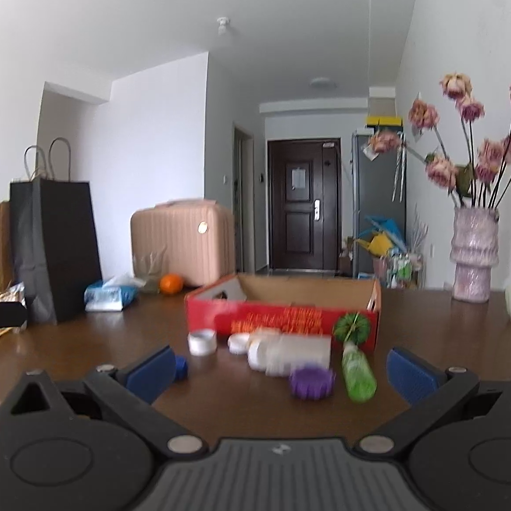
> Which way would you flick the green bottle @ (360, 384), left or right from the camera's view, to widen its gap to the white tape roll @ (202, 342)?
right
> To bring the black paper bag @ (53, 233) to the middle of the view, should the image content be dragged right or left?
right
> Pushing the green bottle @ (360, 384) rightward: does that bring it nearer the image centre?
no
